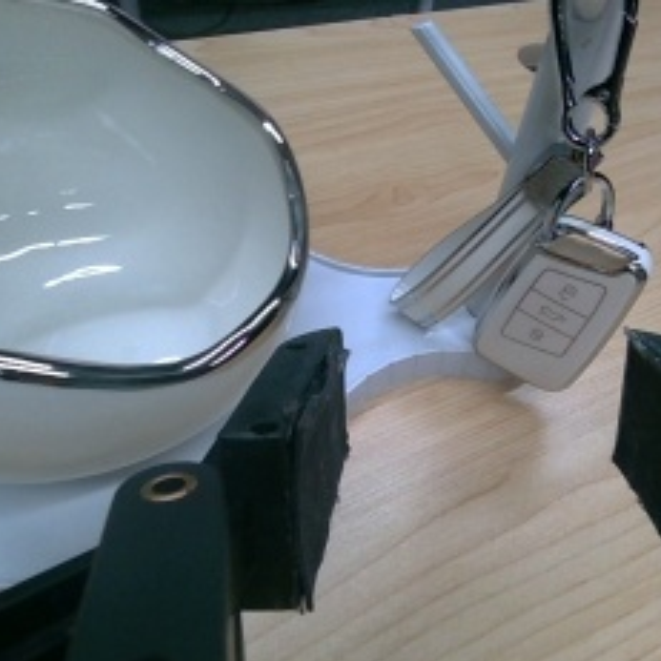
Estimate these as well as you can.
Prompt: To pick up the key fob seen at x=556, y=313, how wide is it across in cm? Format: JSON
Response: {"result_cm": 3.5}

